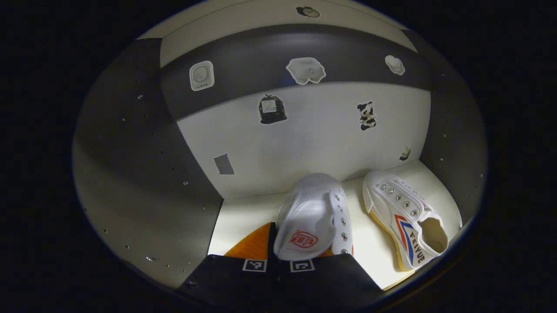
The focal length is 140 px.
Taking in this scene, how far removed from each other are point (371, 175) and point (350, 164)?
0.151 feet

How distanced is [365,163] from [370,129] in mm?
76

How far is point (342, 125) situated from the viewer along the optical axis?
0.18 meters

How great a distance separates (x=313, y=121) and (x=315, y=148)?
0.166 feet

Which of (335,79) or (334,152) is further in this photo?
(334,152)

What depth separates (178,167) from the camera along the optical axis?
169 millimetres

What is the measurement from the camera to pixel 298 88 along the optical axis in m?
0.16

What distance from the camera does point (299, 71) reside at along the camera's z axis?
0.466 feet

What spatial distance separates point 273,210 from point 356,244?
15.6 centimetres

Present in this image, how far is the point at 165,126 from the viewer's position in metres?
0.15

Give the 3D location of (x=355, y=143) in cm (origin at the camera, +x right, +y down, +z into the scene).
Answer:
(12.4, -2.6, 19.9)

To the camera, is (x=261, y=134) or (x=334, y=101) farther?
(x=261, y=134)

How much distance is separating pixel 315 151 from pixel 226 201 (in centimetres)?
21.6

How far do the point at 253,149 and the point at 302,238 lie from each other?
0.16m

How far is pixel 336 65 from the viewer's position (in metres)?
0.13

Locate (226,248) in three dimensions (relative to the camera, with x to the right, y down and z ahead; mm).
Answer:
(-86, 170, 172)

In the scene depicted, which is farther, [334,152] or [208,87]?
[334,152]

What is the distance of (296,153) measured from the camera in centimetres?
21.4

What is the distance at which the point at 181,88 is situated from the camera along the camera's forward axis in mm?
147

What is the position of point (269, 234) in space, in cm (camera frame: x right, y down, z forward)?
(-0.8, 7.9, 10.7)

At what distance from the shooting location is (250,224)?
0.21m
